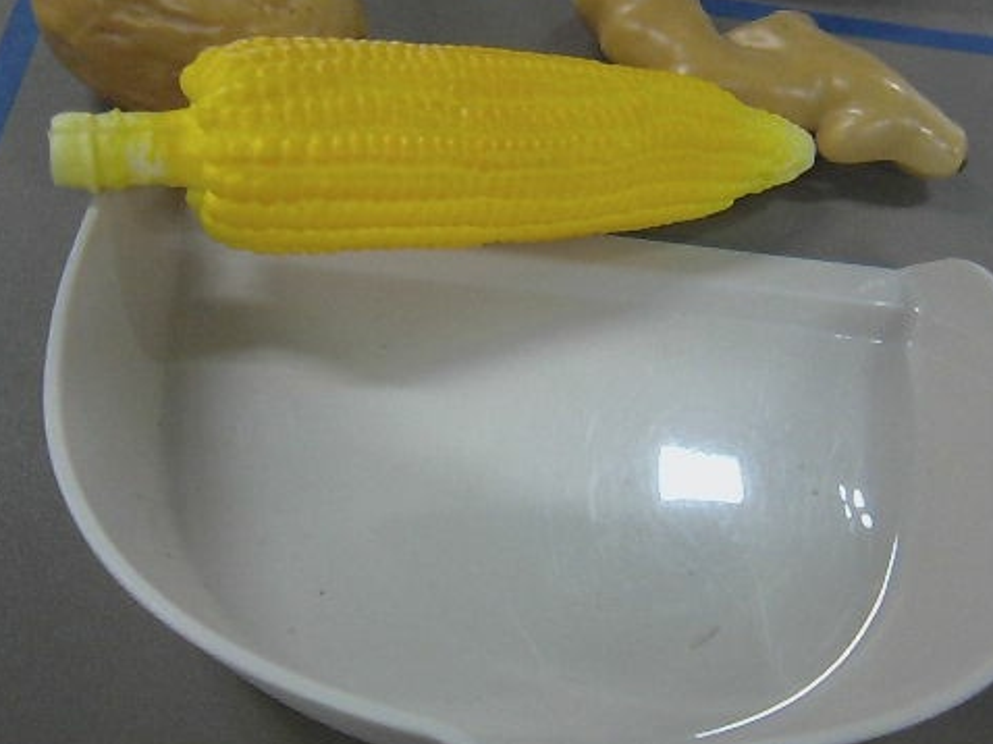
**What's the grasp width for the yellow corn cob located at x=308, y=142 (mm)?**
46 mm wide.

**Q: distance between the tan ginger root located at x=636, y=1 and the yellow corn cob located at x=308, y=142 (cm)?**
Approximately 13.8 cm.

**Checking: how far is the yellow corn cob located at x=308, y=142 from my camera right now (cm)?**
21.0 cm or so.

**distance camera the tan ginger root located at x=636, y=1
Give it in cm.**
About 29.6 cm from the camera.

